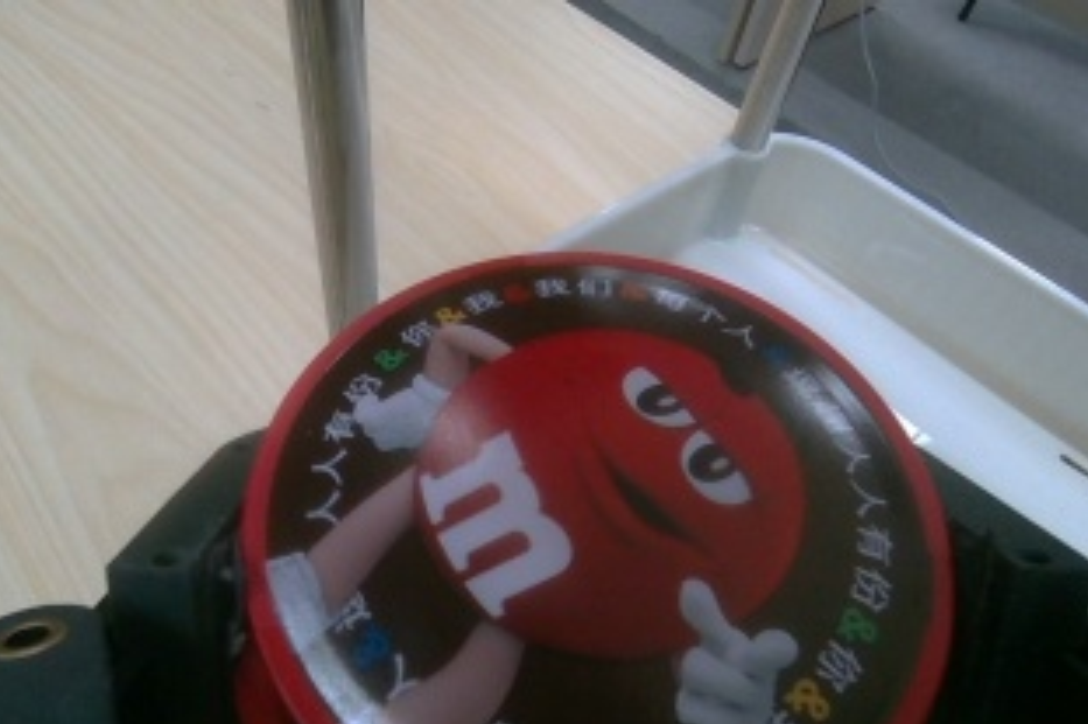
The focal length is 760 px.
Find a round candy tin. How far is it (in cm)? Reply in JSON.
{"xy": [592, 533], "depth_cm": 7.3}
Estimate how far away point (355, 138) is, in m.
0.138
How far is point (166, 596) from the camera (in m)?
0.067
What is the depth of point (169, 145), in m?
0.347
